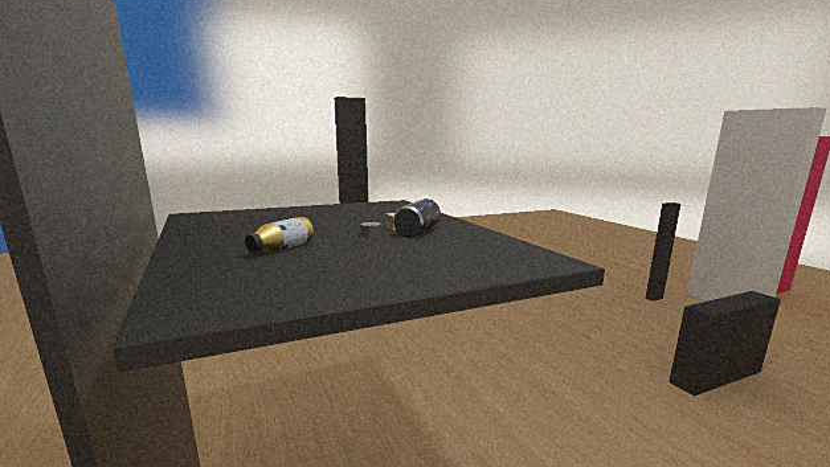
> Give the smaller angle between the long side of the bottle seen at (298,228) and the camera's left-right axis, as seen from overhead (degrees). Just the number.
60
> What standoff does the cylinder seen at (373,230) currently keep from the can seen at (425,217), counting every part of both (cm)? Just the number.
2.9
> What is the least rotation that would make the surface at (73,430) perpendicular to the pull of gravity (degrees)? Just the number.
90
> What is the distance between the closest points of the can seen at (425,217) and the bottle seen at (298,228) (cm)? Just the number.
16.5
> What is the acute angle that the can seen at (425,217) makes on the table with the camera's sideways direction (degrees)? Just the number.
69
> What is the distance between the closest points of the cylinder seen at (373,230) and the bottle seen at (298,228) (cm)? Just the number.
10.9
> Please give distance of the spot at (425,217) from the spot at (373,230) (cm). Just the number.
11.0
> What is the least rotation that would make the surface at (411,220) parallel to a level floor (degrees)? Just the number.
90
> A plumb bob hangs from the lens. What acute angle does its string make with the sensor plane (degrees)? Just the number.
12
